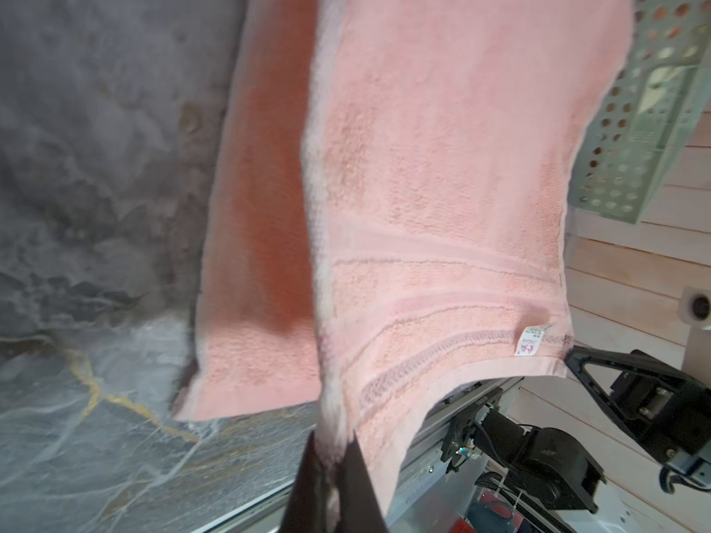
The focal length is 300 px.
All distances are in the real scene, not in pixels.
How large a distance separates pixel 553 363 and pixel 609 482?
57.2cm

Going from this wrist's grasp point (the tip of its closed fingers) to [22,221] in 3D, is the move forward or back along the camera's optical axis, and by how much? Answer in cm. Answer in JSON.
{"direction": "back", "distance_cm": 2.2}

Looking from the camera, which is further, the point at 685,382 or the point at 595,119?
the point at 595,119

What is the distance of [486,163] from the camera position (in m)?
0.176

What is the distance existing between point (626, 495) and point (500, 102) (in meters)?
0.825

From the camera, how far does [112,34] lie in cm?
7.3

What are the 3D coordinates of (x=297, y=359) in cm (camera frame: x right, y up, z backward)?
(-3.1, -4.6, -15.3)

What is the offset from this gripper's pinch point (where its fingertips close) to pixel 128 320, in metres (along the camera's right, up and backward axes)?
(-0.069, 0.036, -0.003)

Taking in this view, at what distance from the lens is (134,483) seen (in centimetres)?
11.4

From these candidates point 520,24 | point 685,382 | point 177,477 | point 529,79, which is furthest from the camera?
point 685,382

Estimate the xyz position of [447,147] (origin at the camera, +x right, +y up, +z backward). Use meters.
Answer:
(0.041, 0.050, -0.141)

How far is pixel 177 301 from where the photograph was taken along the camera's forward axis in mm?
105

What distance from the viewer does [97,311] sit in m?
0.088

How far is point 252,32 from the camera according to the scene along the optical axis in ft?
0.314

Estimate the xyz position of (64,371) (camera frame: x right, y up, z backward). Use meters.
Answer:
(-0.092, -0.031, -0.086)

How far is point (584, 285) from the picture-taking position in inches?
27.08

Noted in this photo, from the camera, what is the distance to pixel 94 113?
0.075 metres

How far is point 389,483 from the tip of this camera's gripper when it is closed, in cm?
8.3

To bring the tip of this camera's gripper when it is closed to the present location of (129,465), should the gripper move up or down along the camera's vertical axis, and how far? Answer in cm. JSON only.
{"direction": "down", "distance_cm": 2.1}

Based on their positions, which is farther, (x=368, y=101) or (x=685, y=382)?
(x=685, y=382)

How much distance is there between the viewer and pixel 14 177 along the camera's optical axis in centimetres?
6.8

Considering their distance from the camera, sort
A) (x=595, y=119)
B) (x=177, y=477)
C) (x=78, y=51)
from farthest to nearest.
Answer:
(x=595, y=119) → (x=177, y=477) → (x=78, y=51)

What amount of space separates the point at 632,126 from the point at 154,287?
47.0cm

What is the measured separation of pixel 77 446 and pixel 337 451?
0.310ft

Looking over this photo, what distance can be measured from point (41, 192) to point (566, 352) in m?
0.377

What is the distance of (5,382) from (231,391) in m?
0.074

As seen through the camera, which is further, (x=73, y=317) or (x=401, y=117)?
(x=401, y=117)
